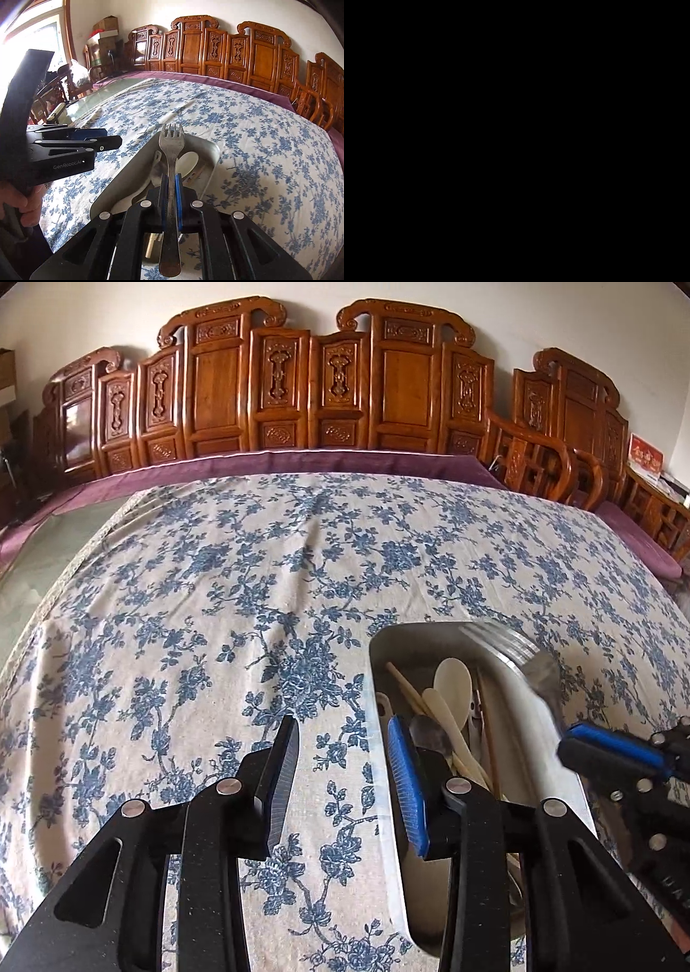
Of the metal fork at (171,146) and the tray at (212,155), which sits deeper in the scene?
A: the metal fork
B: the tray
B
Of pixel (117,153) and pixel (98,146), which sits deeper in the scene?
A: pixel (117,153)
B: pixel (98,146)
A
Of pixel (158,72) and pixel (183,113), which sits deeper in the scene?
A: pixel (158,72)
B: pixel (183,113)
A
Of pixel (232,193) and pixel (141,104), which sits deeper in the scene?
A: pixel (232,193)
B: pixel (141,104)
B
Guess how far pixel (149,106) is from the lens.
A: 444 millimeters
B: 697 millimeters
A
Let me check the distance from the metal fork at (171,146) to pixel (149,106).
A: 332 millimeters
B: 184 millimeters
A
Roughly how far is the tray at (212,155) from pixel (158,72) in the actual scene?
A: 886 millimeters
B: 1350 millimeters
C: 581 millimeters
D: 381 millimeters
B
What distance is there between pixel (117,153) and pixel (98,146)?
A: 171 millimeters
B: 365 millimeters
A
